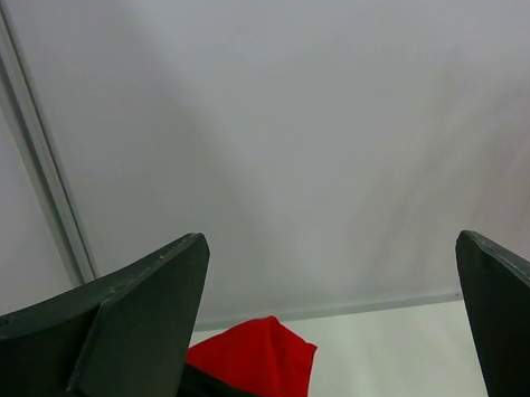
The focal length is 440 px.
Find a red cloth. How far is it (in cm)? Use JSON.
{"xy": [257, 357], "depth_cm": 41.8}
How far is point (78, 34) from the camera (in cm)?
49.9
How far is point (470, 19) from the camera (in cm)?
57.1
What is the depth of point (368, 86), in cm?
59.4
